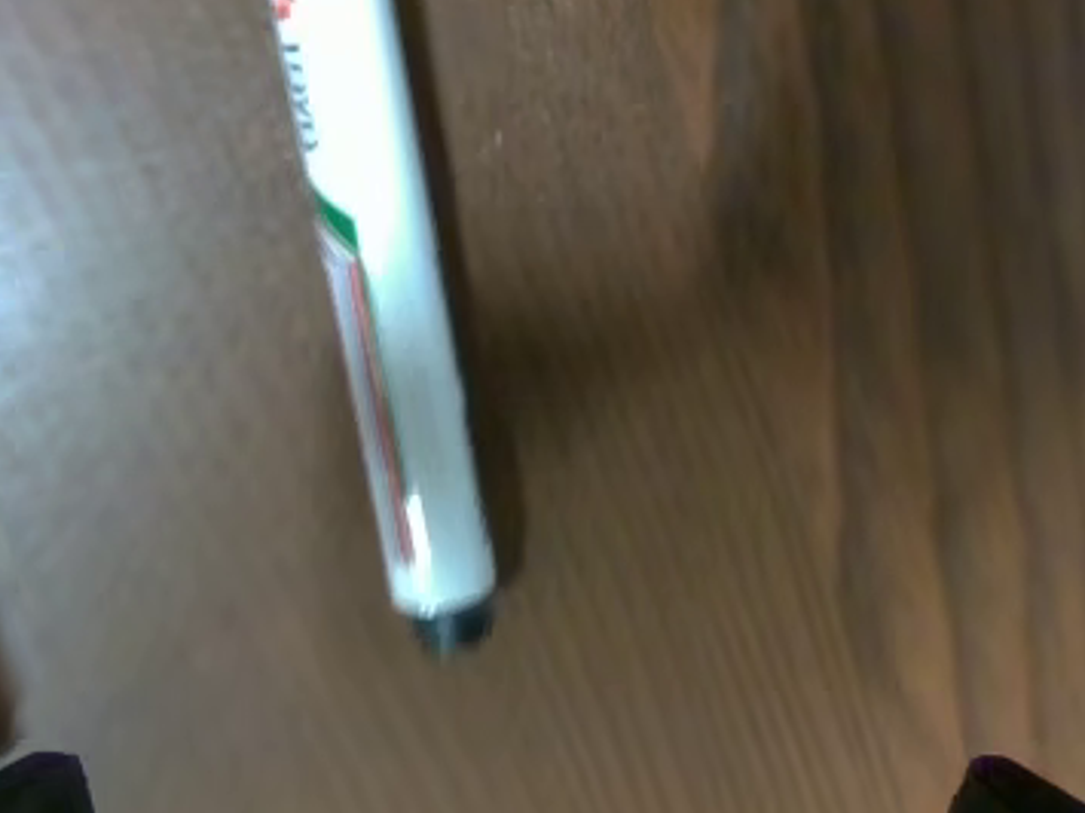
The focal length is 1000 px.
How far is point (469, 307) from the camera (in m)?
0.149
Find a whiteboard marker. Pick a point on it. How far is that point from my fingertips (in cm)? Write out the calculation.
Where the fingertips would meet: pixel (502, 811), depth ≈ 9.5 cm
Whiteboard marker: pixel (420, 459), depth ≈ 13.9 cm
Ahead = object depth - fingertip depth = 13.9 - 9.5 = 4.4 cm
Right of the fingertips ≈ -1.2 cm
Down from the fingertips ≈ -3.4 cm
Straight-line distance = √(ahead² + right² + down²) = √(4.4² + (-1.2)² + (-3.4)²) = 5.7 cm
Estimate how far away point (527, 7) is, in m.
0.138
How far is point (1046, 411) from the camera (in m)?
0.173
